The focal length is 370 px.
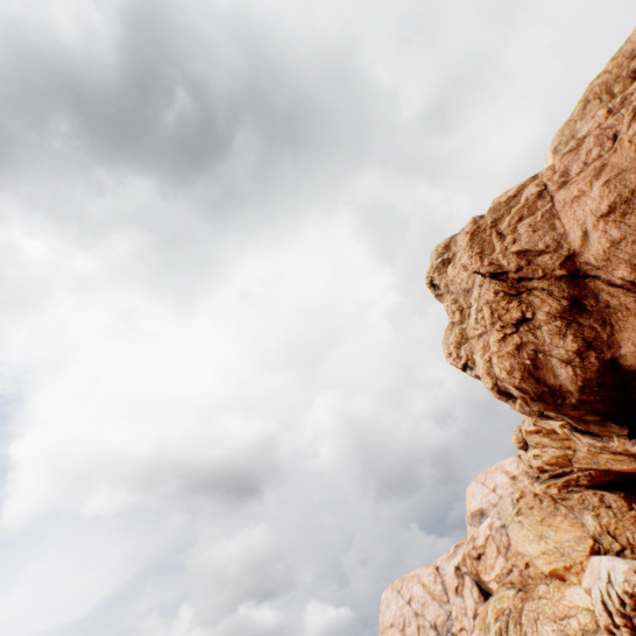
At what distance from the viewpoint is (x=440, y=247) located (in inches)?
1385

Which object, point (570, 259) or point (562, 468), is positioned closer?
point (570, 259)

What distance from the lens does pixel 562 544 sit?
56155 millimetres

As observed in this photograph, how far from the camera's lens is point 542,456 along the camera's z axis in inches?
2097

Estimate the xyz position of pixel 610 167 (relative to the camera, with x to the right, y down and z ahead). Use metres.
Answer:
(13.34, -6.71, 15.40)

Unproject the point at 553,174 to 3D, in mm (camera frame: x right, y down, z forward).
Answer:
(12980, -7687, 18718)

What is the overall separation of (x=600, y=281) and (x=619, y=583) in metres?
51.3

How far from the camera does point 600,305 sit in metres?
16.2

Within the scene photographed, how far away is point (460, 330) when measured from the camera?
81.6 feet

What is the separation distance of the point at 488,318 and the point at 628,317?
6.43 metres

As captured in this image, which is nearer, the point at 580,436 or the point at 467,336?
the point at 467,336

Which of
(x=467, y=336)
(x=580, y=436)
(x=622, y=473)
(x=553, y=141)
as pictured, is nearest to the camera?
(x=467, y=336)

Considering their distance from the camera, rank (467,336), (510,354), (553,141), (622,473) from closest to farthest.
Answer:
1. (510,354)
2. (467,336)
3. (553,141)
4. (622,473)

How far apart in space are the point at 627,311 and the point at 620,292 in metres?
0.86

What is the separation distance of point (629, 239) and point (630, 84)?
18.3m

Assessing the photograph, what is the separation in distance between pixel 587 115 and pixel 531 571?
7570 cm

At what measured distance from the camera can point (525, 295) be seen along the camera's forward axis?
61.6ft

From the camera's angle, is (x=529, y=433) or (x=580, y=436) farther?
(x=529, y=433)

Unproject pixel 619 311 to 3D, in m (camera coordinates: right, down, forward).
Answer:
(13.72, -0.31, 15.58)

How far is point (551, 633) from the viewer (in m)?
53.5

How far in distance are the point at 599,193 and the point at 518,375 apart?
9452 millimetres

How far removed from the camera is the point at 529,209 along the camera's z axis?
18840mm

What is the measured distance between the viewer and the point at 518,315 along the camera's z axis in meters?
18.9
